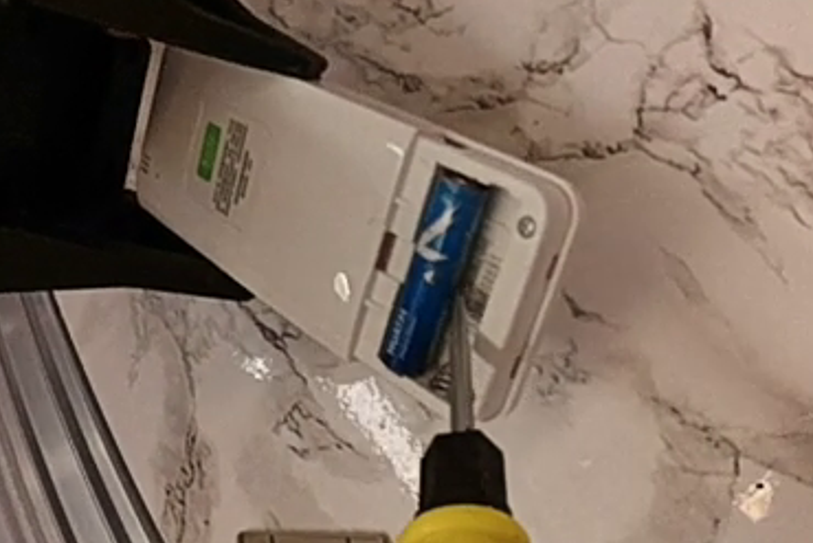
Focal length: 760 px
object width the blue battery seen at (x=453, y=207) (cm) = 1.0
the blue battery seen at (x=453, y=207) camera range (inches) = 5.8
